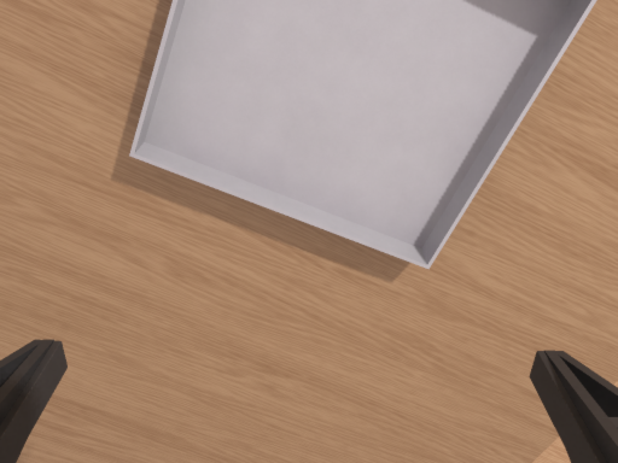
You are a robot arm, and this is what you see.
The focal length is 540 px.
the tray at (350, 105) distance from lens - 15.2 in
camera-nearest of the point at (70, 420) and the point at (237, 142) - The point at (237, 142)
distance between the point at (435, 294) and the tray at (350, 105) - 7.2 in
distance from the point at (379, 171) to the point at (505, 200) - 4.1 in
